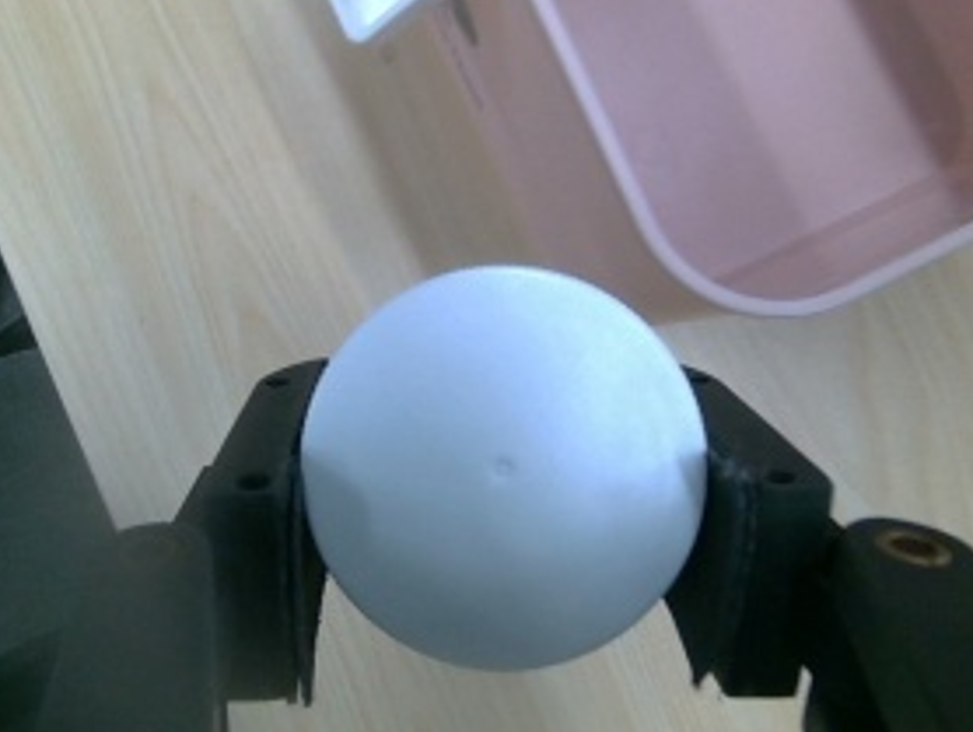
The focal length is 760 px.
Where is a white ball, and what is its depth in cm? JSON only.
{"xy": [502, 446], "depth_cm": 8.0}
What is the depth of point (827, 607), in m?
0.071
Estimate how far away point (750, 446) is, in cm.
8.0
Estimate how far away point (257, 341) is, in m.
0.261
